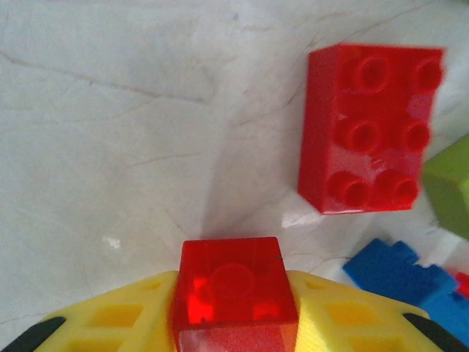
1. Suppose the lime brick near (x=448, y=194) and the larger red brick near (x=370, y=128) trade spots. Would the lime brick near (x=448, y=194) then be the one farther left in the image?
yes
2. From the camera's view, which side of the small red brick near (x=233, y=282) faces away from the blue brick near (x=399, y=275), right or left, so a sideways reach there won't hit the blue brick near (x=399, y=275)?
left
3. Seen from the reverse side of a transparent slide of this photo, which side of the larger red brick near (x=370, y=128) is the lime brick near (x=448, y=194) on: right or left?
left
